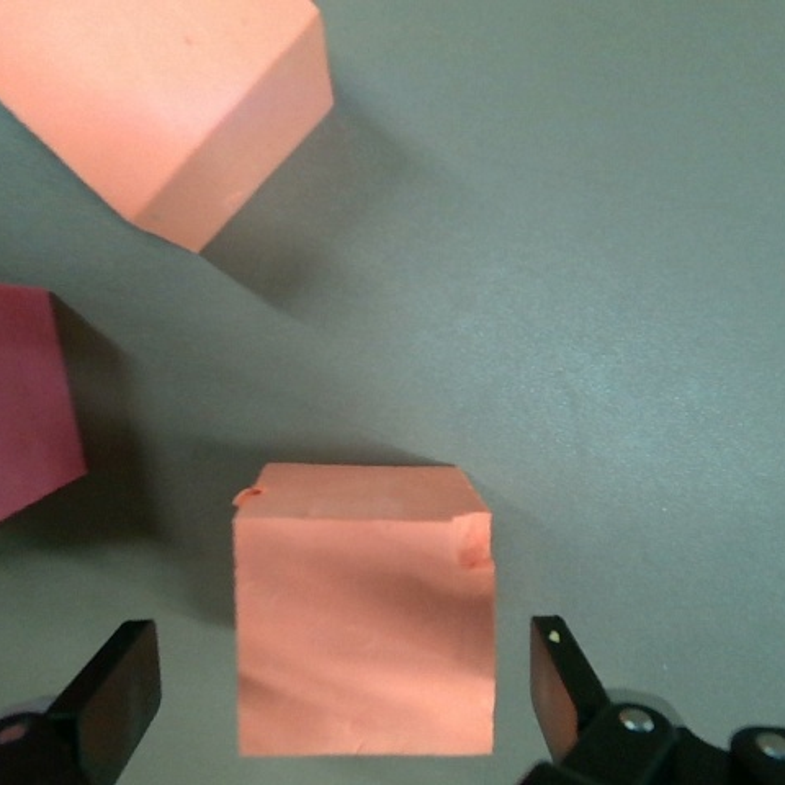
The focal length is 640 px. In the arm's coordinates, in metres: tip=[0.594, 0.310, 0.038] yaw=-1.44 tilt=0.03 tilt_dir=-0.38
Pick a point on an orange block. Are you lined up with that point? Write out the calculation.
Orange block: pixel (363, 610)
Spot straight below the gripper: (344, 625)
Gap right in the picture: about 0.005 m
Gap up in the picture: about 0.010 m
Picture right, in the arm's axes = (cos(yaw), sin(yaw)) = (cos(-1.44), sin(-1.44)) = (0.130, -0.991)
Picture up, in the arm's axes = (-sin(yaw), cos(yaw)) = (0.991, 0.130)
Move = gap right * picture right + gap up * picture up = 0.005 * (0.130, -0.991) + 0.010 * (0.991, 0.130) = (0.011, -0.004) m
New position = tip + move = (0.594, 0.310) + (0.011, -0.004) = (0.605, 0.306) m
Distance to move = sqrt(0.011^2 + (-0.004)^2) = 0.012 m
Lined up (within 0.02 m)? 0.012 < 0.02, so yes
